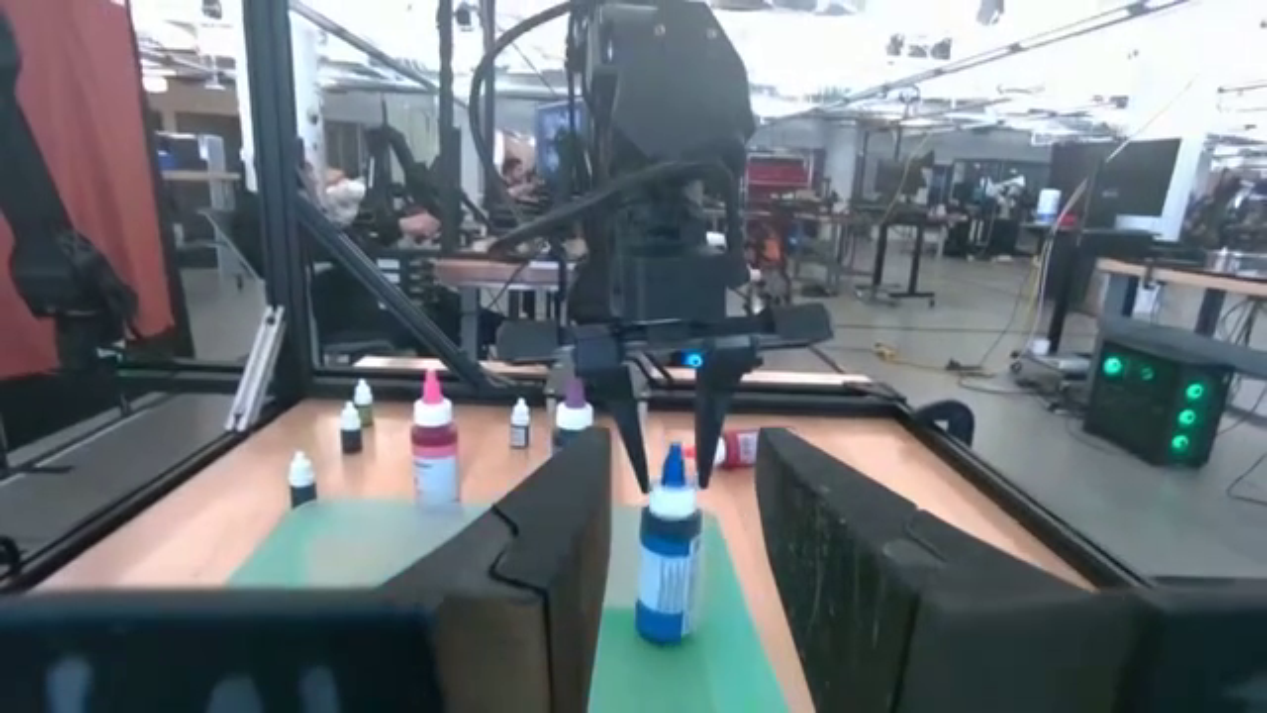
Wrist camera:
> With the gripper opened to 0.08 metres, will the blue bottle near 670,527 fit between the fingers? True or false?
True.
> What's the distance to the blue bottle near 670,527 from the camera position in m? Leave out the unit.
0.360
